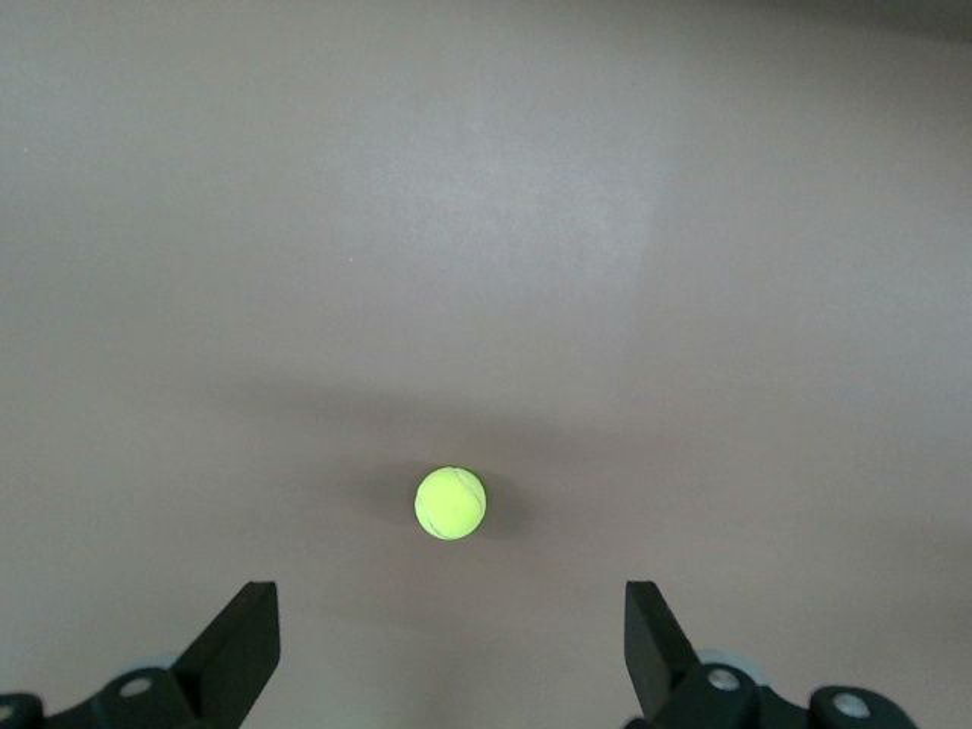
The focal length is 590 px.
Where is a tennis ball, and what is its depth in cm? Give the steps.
Pixel: (453, 504)
Opposite edges: (413, 503), (486, 503)
Apparent span = 486 - 413 = 73 px
Real span ≈ 6.6 cm
Depth = focal length * real span / apparent span = 590 * 6.6 / 73 = 53.3 cm
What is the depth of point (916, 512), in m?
0.579
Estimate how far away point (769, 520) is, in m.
0.576
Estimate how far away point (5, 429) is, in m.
0.540
